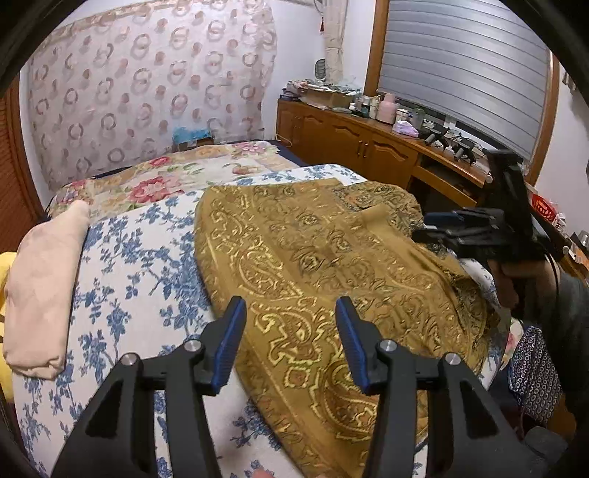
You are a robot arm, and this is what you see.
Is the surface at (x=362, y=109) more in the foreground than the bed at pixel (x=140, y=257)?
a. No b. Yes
a
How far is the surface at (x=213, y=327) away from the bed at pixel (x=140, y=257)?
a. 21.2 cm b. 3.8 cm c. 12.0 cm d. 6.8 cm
a
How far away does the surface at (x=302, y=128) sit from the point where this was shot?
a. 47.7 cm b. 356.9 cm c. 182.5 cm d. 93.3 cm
c
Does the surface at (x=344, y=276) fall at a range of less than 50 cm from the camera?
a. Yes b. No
a
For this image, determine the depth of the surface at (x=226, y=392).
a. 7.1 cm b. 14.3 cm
b
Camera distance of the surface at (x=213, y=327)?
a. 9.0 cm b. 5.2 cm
a
